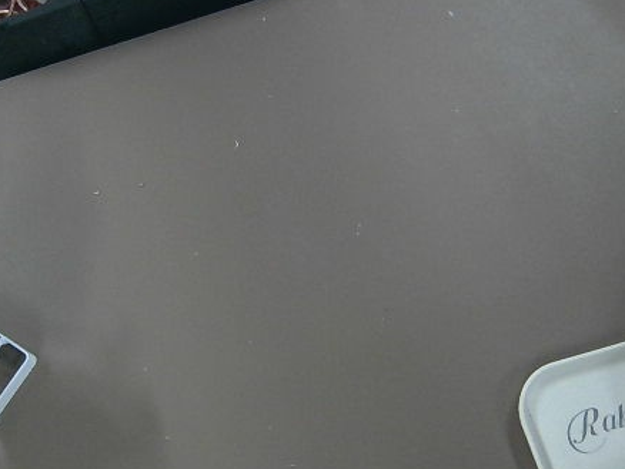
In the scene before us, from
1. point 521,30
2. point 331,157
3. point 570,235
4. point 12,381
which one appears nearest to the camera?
point 12,381

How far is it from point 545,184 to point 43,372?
0.408 metres

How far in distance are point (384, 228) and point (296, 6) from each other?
0.734ft

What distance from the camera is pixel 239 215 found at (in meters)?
0.524

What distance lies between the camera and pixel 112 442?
46.3 centimetres

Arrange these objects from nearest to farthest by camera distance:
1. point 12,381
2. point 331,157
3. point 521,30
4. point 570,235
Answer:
point 12,381 → point 570,235 → point 331,157 → point 521,30

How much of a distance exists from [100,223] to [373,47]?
0.891 ft

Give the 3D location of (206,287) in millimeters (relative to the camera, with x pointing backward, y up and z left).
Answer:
(-503, -40, 81)

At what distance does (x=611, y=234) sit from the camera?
19.93 inches

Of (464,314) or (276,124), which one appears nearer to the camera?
(464,314)

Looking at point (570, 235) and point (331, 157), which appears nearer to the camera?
point (570, 235)

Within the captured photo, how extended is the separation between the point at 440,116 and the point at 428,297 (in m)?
0.154

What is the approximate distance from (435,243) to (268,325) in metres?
0.142

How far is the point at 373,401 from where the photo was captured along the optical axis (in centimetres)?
46.7

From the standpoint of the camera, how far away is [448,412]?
462 millimetres

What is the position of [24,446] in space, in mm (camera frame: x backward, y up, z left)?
(-464, -153, 206)

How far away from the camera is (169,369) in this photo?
1.577 ft

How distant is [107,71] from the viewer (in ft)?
1.897

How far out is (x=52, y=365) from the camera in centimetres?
48.5

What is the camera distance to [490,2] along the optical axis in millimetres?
588

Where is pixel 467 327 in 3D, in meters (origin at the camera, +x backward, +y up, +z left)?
(-0.484, -0.068, -0.112)

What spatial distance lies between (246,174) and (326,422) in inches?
8.10
